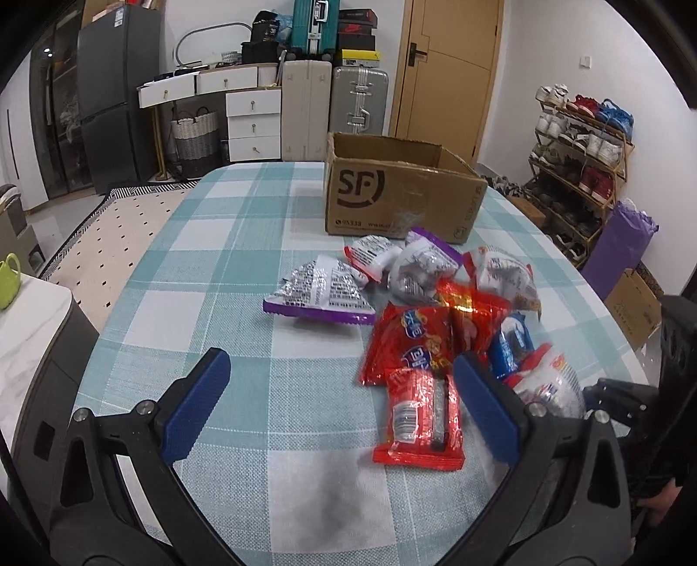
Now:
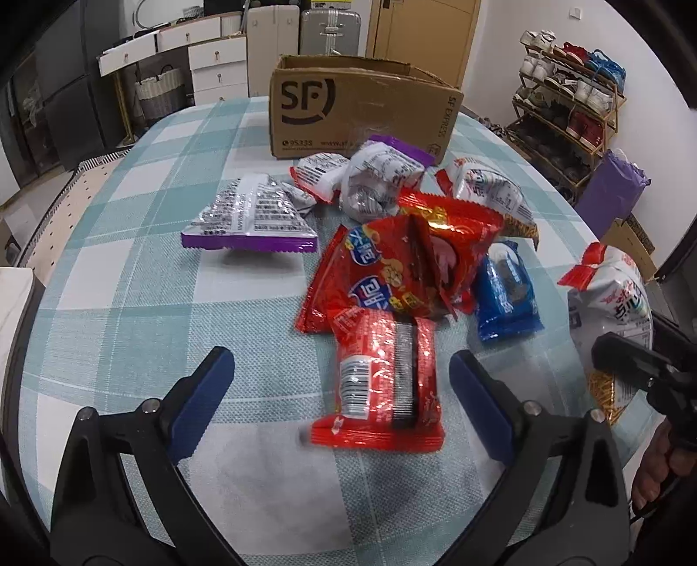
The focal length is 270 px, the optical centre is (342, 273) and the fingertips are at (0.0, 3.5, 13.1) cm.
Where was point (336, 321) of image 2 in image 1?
[391, 377]
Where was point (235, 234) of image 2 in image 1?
[313, 307]
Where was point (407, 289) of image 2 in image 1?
[442, 355]
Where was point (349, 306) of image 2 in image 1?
[401, 366]
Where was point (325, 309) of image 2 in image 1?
[383, 368]
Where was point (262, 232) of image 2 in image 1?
[334, 308]
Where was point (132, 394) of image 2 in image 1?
[218, 427]
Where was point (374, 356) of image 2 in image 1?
[420, 401]
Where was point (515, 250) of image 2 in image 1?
[522, 321]
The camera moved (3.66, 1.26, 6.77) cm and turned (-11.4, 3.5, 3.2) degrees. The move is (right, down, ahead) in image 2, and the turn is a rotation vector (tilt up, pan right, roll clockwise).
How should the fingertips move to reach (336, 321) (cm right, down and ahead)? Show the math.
In image 1: (391, 377)
Lens distortion: too large to triangulate
Depth ≈ 16.2 cm
Right of the camera = (x - centre x) * depth / focal length = (336 - 342) * 16.2 / 270 = -0.4 cm
Down from the camera = (y - centre y) * depth / focal length = (321 - 273) * 16.2 / 270 = 2.9 cm
From the fingertips = (right, down, depth) - fingertips = (-0.4, 2.9, 16.2) - (0.0, 3.5, 13.1) = (-0.4, -0.6, 3.1) cm
Between the fingers? no
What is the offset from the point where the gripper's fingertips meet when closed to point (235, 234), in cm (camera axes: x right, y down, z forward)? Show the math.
In image 1: (313, 307)
Lens distortion: too large to triangulate
Depth ≈ 18.1 cm
Right of the camera ≈ -7.6 cm
Down from the camera ≈ -2.8 cm
From the fingertips = (right, down, depth) - fingertips = (-7.6, -2.8, 18.1) - (0.0, 3.5, 13.1) = (-7.6, -6.3, 5.0) cm
Between the fingers? no
